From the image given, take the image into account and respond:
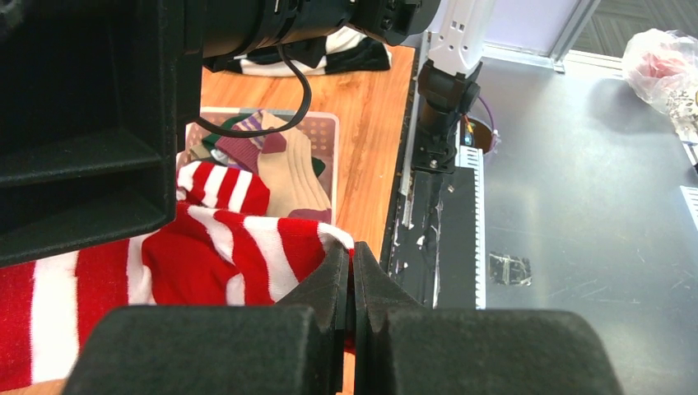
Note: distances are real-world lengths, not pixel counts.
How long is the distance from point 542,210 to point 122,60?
586 mm

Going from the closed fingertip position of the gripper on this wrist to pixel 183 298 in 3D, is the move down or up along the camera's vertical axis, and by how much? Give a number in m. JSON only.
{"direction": "down", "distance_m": 0.025}

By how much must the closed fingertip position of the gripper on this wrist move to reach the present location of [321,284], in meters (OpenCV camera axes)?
(-0.008, 0.003, -0.055)

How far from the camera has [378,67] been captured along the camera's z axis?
0.712 metres

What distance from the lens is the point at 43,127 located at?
2.93 inches

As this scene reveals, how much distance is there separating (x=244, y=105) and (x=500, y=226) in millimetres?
477

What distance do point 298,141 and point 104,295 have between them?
0.364m

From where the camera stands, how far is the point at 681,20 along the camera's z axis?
8.831 ft

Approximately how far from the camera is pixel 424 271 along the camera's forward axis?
48.0cm

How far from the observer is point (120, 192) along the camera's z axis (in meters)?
0.103

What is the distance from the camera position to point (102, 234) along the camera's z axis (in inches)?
3.70

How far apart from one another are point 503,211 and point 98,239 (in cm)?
53.8

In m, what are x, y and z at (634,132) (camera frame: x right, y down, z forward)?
(0.532, -0.132, 0.669)

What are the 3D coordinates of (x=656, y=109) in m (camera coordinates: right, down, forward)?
(0.609, -0.187, 0.710)

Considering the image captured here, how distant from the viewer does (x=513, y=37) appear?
0.778 m

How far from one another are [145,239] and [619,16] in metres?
3.667

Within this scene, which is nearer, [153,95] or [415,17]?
[153,95]

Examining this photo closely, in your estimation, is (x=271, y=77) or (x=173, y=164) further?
(x=271, y=77)

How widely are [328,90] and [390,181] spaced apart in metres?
0.235

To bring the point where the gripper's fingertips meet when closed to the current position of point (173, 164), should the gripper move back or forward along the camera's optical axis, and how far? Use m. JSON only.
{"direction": "back", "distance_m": 0.055}

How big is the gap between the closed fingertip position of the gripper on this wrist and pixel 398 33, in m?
0.126

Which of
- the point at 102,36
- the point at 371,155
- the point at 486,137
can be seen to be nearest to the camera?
the point at 102,36

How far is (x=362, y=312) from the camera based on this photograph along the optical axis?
7.6 centimetres

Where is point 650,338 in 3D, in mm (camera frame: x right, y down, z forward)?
(378, 176, 449)

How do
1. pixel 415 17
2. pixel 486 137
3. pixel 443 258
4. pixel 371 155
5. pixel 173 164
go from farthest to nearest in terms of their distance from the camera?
pixel 486 137 > pixel 371 155 > pixel 443 258 > pixel 415 17 > pixel 173 164

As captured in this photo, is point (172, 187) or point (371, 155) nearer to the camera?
point (172, 187)

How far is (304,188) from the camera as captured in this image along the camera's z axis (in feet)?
1.445
